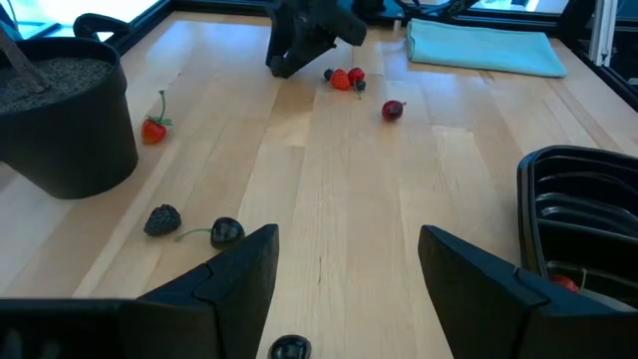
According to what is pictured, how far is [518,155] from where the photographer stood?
34.4 cm

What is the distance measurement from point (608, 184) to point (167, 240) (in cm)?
37.2

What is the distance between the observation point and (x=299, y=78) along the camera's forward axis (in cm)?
43.4

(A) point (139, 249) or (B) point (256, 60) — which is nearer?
(A) point (139, 249)

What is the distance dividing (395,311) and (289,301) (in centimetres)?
7.3

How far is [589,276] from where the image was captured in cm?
23.7

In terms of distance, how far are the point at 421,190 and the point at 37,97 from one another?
316mm

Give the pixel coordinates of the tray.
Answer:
(588, 219)

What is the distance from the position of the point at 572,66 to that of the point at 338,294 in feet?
1.770

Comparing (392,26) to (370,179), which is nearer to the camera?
(370,179)

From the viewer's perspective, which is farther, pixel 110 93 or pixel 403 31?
pixel 403 31

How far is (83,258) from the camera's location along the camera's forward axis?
9.27 inches

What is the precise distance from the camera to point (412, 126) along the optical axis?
1.217 ft

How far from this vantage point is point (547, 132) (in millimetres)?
376

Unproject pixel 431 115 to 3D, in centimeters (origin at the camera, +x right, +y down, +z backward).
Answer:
(13.1, -8.2, -38.8)

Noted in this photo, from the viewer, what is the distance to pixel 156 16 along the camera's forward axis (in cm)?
53.5

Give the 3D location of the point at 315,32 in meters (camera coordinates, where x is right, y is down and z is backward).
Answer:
(-0.008, -0.180, -0.383)

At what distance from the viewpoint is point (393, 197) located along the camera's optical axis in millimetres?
293
